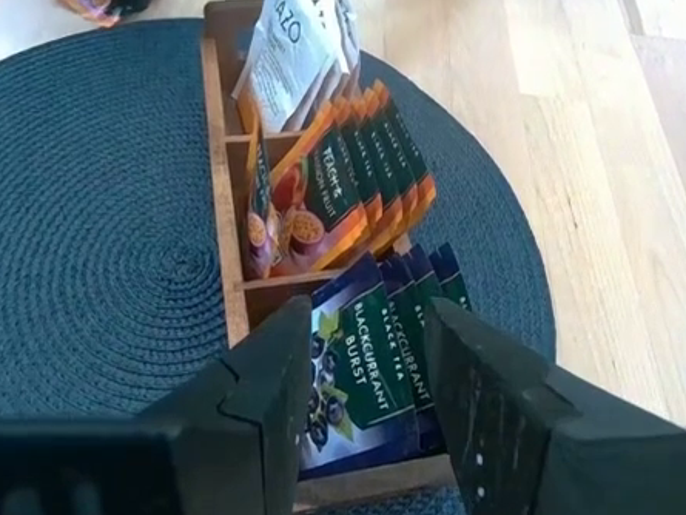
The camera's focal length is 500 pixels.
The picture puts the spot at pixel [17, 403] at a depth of 8.4 inches.
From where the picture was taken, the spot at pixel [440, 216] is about 11.1 inches away.
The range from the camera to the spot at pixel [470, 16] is 15.0 inches.
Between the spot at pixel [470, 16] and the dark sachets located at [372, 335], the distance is 12.3 inches.
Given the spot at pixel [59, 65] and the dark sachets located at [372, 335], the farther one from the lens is the spot at pixel [59, 65].
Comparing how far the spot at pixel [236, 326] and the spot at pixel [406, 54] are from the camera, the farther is the spot at pixel [406, 54].
